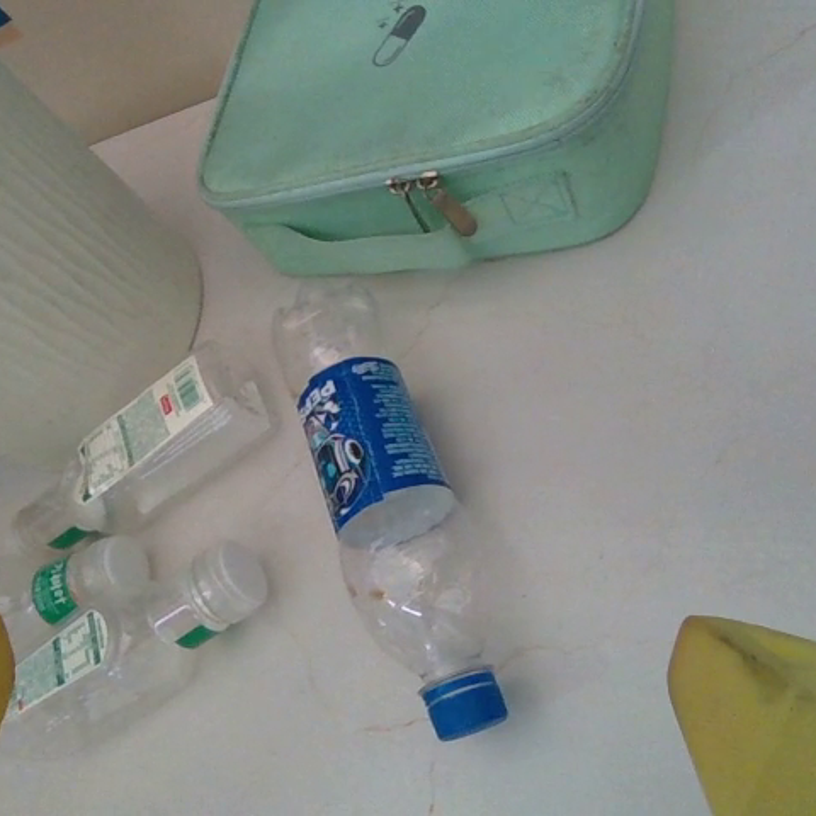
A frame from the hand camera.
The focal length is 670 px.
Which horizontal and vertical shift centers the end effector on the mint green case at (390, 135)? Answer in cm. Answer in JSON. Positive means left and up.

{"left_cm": -2.5, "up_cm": 4.4}

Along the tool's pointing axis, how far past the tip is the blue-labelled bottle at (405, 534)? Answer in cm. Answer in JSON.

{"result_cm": 16.1}

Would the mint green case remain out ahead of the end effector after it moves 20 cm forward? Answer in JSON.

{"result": true}

